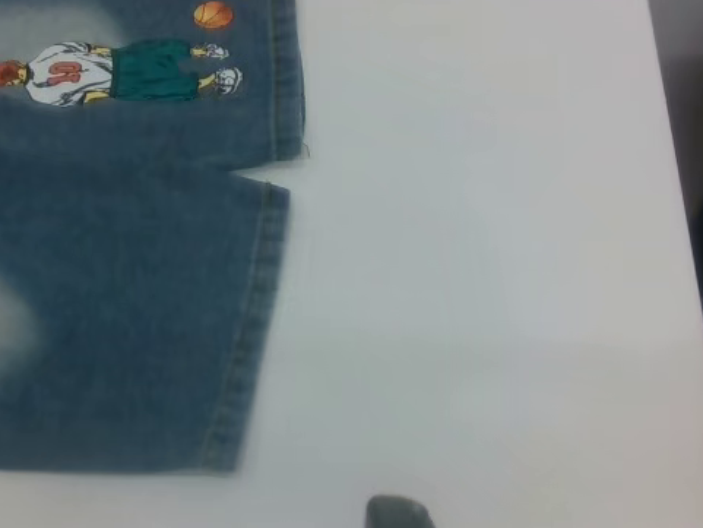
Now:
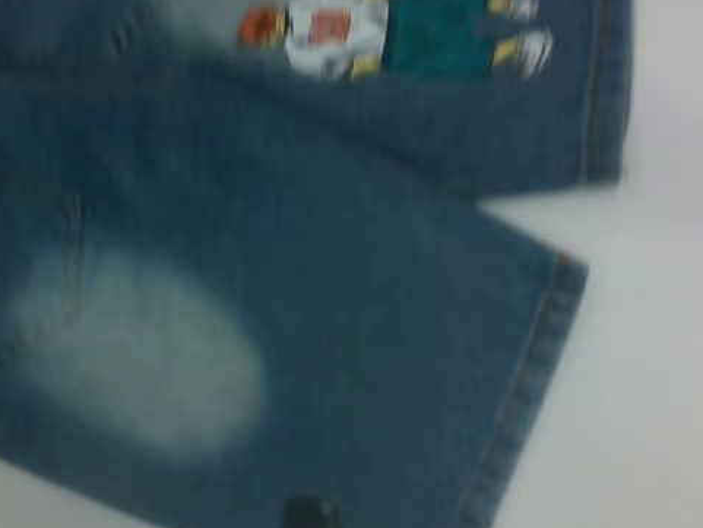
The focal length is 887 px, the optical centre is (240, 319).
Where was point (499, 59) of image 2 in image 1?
[203, 85]
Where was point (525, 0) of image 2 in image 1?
[218, 50]
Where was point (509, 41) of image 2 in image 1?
[209, 74]
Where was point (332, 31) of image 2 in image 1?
[66, 76]
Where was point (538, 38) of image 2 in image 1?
[231, 71]
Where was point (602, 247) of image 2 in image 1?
[300, 190]
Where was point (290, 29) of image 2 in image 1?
[30, 78]
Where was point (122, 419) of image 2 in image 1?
out of view
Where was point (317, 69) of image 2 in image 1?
[56, 99]
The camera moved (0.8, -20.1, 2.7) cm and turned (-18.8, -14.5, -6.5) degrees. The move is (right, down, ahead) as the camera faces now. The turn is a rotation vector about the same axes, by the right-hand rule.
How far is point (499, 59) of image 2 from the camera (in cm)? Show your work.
Match in image 1: (203, 85)
Lens distortion: small
With the camera's turn undone = (203, 85) rotated by (18.8, 14.5, 6.5) degrees = (496, -273)
Parallax in y = -273 - 59 = -332 px
Pixels from centre = -273 - 319 = -592 px
Depth = (focal length * move down - pixels from centre * move ahead) / parallax = (887 * (-20.1) - (-592) * 2.7) / (-332) = (-17828.7 - (-1598.4)) / (-332) = -16230.3 / (-332) = 48.9 cm
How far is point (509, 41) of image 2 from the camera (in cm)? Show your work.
Match in image 1: (209, 74)
Lens distortion: small
With the camera's turn undone = (209, 74) rotated by (18.8, 14.5, 6.5) degrees = (506, -288)
Parallax in y = -288 - 41 = -329 px
Pixels from centre = -288 - 319 = -607 px
Depth = (focal length * move down - pixels from centre * move ahead) / parallax = (887 * (-20.1) - (-607) * 2.7) / (-329) = (-17828.7 - (-1638.9)) / (-329) = -16189.8 / (-329) = 49.2 cm
